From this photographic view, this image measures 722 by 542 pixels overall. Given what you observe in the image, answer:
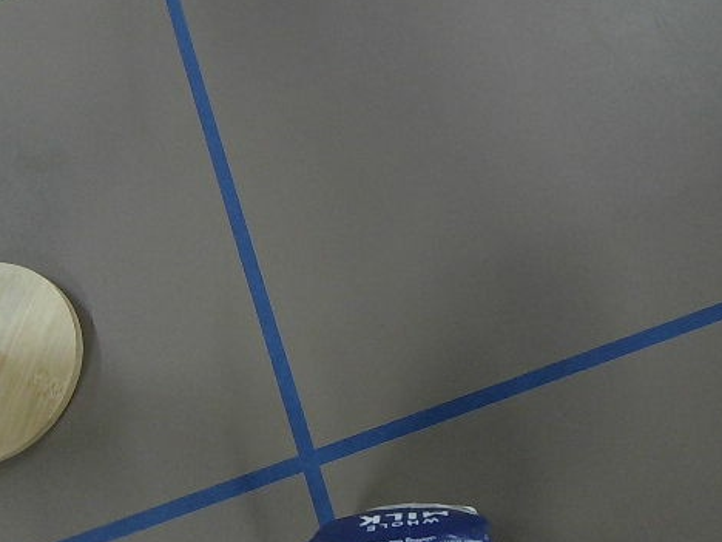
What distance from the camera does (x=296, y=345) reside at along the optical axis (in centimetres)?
45.1

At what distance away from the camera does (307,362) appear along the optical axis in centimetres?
44.8

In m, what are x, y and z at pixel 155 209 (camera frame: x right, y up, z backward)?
(-0.138, 0.041, -0.488)

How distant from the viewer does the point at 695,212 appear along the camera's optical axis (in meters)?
0.45

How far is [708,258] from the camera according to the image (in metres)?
0.44

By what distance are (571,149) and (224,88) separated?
24.4 cm

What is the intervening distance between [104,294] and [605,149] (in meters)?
0.34

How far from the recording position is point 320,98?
500 mm

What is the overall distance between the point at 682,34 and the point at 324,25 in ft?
0.83

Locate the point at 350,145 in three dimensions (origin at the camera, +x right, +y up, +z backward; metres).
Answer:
(-0.007, 0.085, -0.488)

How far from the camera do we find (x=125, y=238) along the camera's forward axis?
1.585 ft

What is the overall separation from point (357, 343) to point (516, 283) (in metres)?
0.11

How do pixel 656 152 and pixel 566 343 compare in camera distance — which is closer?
pixel 566 343

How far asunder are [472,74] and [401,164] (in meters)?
0.08

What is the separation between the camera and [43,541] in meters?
0.43

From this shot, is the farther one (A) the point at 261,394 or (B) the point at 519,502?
(A) the point at 261,394

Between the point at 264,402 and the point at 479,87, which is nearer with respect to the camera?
the point at 264,402

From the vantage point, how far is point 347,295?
0.46 m

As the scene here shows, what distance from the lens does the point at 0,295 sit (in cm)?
46.6

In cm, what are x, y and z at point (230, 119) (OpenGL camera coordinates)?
(-9.0, 10.5, -50.2)

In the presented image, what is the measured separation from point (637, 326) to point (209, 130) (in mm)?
312
